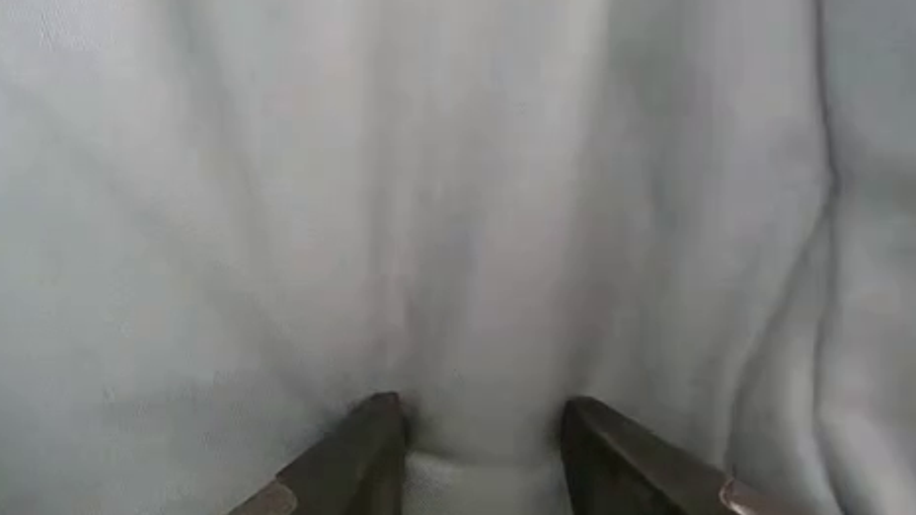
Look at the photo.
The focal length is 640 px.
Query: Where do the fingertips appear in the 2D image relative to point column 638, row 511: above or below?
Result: above
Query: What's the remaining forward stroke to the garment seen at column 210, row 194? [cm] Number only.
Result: 0.9
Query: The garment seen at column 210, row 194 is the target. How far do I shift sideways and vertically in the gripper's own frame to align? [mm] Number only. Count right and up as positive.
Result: -45, 39
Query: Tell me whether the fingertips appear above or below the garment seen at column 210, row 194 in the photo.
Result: below
